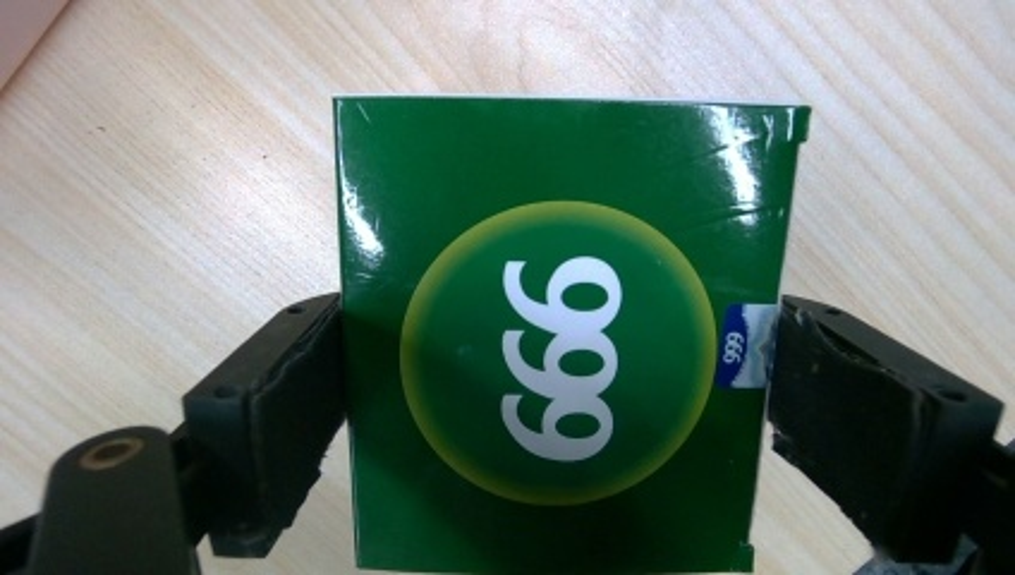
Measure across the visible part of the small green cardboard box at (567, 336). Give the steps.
True size ≈ 6.9 cm
Endpoints: (346, 333), (770, 339)
Size in pixels = √((770 − 346)² + (339 − 333)²) = 424 px
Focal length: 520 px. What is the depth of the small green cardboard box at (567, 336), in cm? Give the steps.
Depth = focal length × true size / size in pixels = 520 × 6.9 / 424 = 8.5 cm
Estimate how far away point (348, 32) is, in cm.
14.8
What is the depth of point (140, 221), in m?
0.16
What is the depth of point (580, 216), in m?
0.08
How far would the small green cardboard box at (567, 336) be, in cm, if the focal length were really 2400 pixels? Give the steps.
Depth = focal length × true size / size in pixels = 2400 × 6.9 / 424 = 39.1 cm
